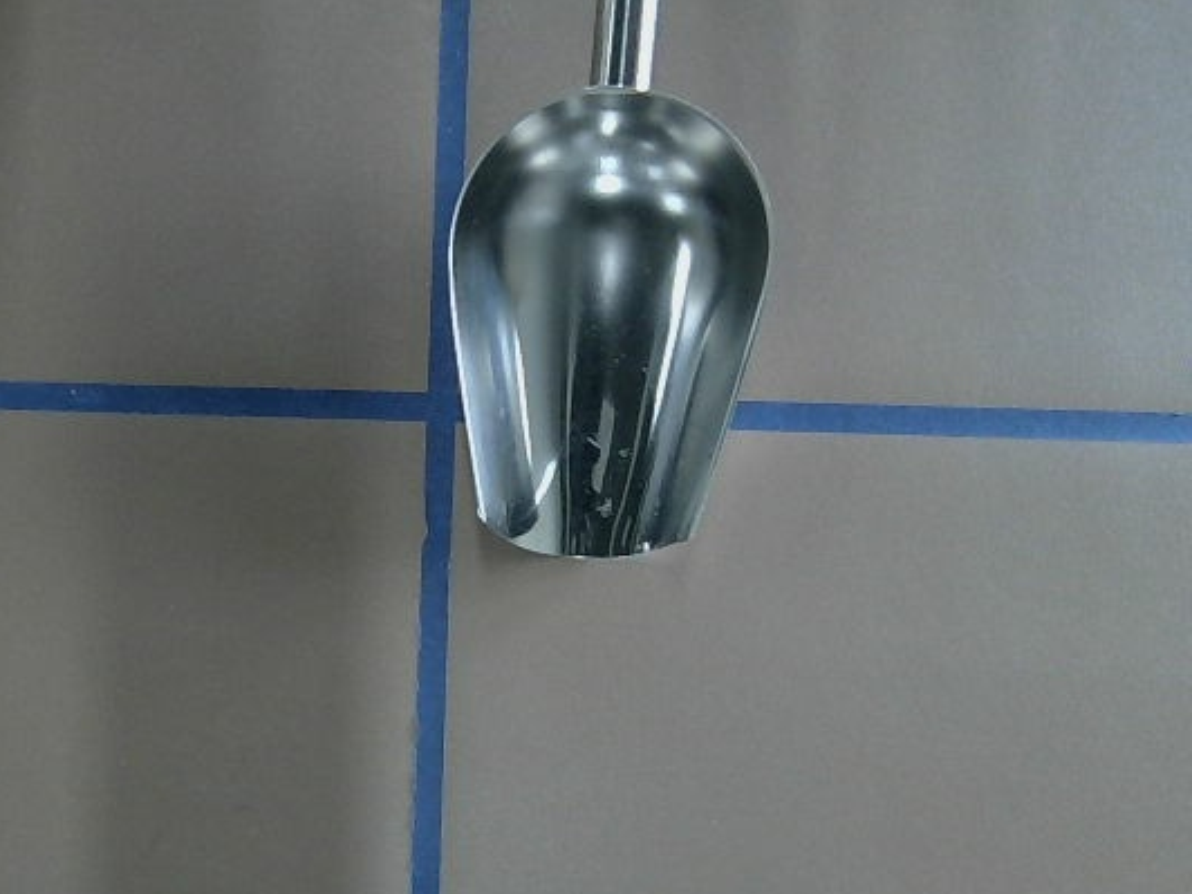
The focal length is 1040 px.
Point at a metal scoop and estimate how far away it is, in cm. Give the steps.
Location: (610, 330)
Edge pixels: (453, 231), (769, 231)
Span in the image = 769 - 453 = 316 px
Physical span ≈ 9.5 cm
Distance from the camera = focal length · physical span / span in the image = 1040 · 9.5 / 316 = 31.3 cm
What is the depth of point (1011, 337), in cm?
35.0
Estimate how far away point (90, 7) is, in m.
0.36
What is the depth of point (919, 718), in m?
0.35
